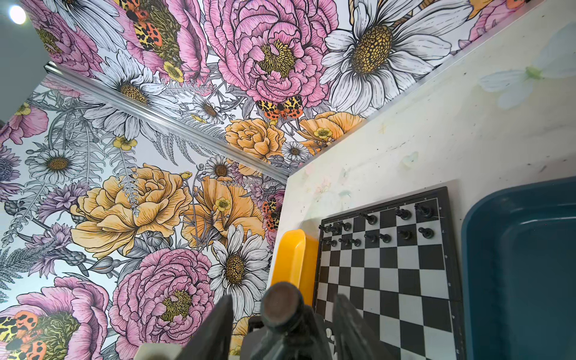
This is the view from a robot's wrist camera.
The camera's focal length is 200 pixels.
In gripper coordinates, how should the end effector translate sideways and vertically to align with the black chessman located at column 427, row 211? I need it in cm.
right 24.3 centimetres, down 9.1 centimetres
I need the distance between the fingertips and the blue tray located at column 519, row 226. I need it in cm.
approximately 33.3 centimetres
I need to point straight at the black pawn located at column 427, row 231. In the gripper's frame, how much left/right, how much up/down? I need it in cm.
right 23.4 centimetres, down 11.1 centimetres
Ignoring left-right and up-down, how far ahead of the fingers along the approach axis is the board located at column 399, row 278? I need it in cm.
approximately 18.0 centimetres
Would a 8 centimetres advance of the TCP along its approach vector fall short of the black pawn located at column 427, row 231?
yes
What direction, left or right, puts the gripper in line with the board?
right
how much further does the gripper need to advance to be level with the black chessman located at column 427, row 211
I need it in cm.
approximately 21.8 centimetres
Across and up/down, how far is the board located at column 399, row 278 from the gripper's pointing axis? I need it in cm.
right 20.2 centimetres, down 19.1 centimetres
